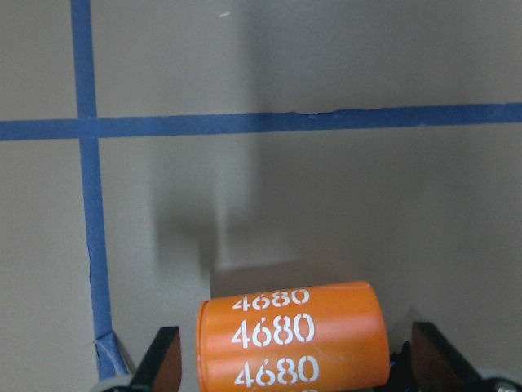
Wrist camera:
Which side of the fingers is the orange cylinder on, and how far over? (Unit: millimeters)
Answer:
Right 4 mm
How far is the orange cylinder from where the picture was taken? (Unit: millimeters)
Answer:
~144 mm
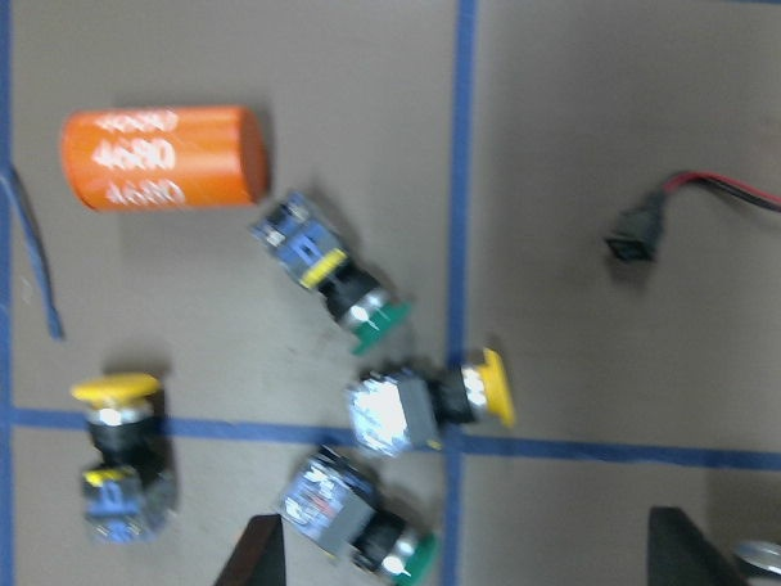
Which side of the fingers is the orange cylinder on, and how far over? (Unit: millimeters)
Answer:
Left 126 mm
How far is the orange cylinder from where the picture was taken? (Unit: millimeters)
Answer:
~268 mm
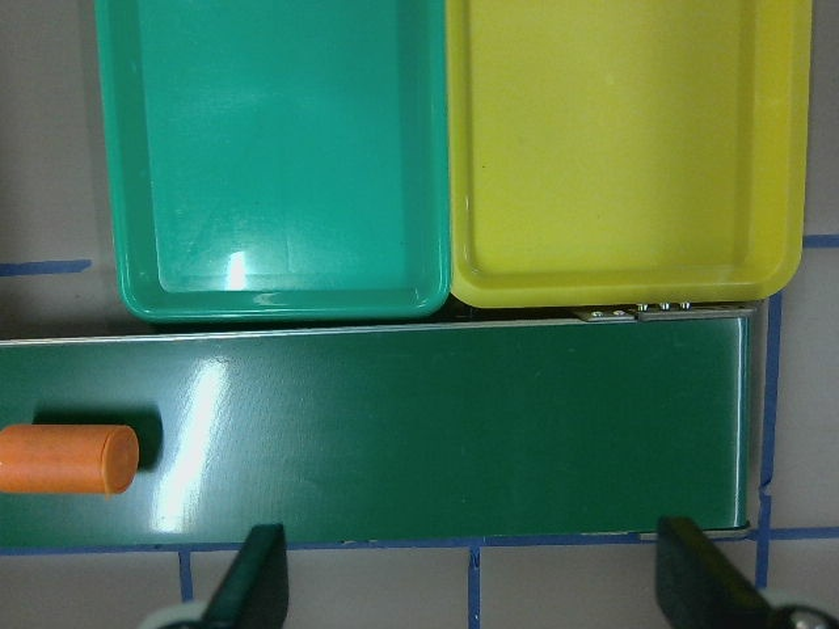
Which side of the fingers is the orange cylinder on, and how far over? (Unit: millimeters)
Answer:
Left 264 mm
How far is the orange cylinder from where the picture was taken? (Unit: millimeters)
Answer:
~405 mm
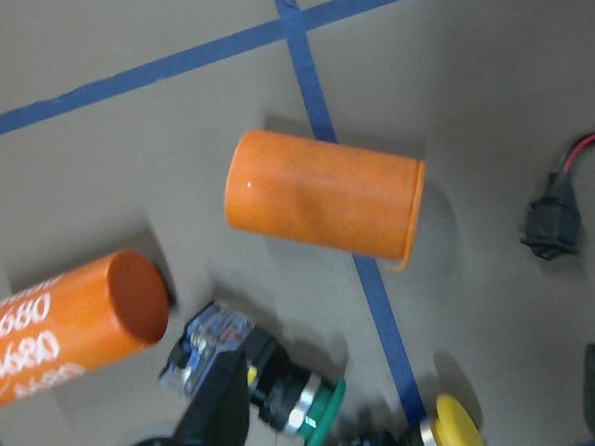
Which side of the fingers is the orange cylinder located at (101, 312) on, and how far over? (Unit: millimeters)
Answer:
Left 127 mm
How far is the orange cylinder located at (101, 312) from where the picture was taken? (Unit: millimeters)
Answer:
~236 mm
